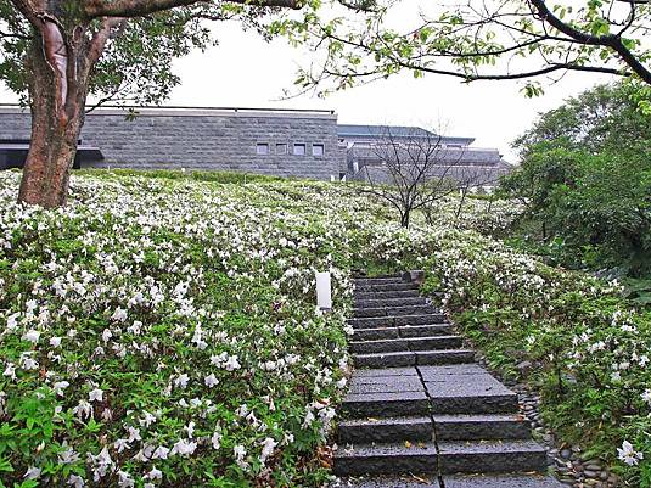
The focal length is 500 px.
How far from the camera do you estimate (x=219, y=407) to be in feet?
9.61

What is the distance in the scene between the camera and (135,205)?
9.74m

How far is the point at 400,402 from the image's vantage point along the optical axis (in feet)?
15.1

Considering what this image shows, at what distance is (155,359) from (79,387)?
65 cm

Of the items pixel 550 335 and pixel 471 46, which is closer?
pixel 471 46

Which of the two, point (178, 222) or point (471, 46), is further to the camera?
point (178, 222)

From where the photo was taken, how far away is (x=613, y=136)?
11.2 m

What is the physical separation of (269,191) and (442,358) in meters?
12.7

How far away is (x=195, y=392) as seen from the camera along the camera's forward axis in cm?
311

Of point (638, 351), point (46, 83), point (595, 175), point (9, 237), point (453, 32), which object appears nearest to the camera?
point (453, 32)

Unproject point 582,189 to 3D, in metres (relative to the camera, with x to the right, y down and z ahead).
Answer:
(5.49, -1.17, 10.69)

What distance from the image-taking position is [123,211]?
27.7 ft

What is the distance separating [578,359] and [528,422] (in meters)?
0.78

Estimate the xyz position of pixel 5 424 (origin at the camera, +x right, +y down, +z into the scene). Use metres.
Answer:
(-1.20, 0.67, 1.86)

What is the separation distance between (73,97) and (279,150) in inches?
730

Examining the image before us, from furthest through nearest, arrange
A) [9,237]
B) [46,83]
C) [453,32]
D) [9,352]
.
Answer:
1. [46,83]
2. [9,237]
3. [453,32]
4. [9,352]

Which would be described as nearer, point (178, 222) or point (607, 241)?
point (178, 222)

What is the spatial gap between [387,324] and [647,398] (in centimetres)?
375

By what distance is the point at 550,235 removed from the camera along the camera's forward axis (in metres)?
13.3

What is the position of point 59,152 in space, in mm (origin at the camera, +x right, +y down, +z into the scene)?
(-4041, -1383, 7543)

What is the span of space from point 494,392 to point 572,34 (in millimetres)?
3141

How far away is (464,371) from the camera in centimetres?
557

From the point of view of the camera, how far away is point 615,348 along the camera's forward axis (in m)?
4.63
